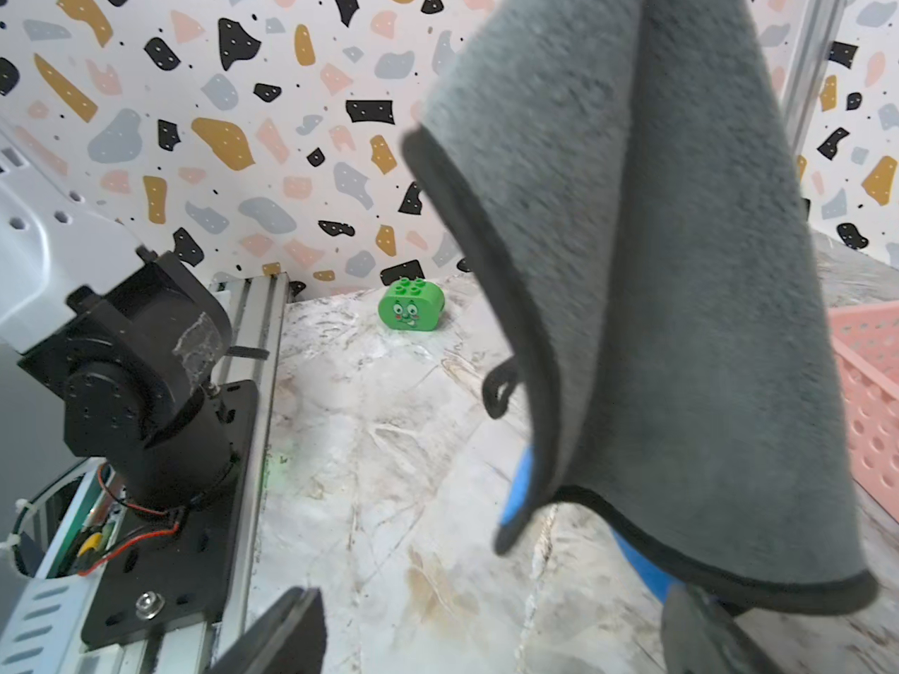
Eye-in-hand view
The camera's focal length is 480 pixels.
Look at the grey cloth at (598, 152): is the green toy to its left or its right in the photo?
left
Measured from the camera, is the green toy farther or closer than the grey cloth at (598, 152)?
farther
